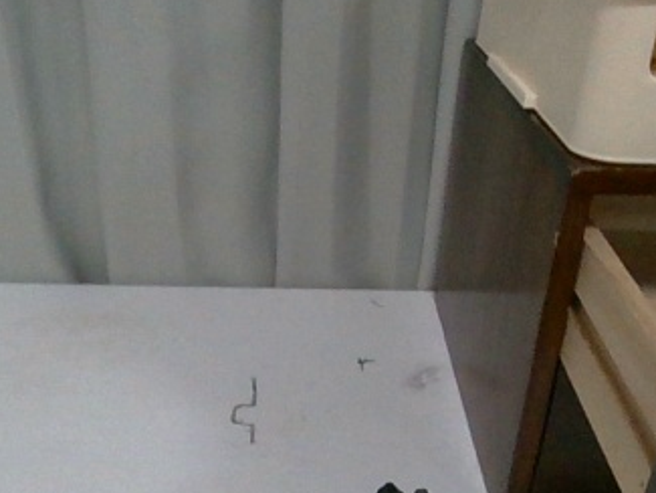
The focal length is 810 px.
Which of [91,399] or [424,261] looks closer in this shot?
[91,399]

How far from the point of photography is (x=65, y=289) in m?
0.67

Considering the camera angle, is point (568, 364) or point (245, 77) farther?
point (245, 77)

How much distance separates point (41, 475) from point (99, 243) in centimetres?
24.3

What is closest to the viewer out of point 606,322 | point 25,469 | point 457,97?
point 606,322

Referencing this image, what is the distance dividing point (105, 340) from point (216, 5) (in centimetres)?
25.7

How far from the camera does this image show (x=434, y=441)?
51.1cm

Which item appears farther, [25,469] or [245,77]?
[245,77]

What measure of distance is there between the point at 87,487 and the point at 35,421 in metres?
0.08

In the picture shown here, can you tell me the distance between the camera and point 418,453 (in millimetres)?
497

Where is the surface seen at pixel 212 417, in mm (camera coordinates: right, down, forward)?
(-76, 113, 526)

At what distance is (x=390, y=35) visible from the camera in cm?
58.9

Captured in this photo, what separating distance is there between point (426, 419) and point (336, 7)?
29.0 cm

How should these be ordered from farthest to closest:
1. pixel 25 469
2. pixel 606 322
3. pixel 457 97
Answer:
1. pixel 457 97
2. pixel 25 469
3. pixel 606 322

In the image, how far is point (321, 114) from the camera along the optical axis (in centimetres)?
60.9

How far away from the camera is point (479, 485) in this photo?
0.47 m

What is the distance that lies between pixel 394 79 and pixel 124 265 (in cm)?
26.6

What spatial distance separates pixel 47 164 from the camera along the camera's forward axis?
637mm

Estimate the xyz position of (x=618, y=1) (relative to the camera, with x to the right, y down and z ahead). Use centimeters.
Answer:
(11.6, -9.8, 33.5)

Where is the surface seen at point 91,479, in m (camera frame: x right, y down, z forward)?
(-0.142, 0.139, 0.469)

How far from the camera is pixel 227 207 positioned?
2.137 ft

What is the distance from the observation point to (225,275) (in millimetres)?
681

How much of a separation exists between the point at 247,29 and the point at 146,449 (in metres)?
0.30
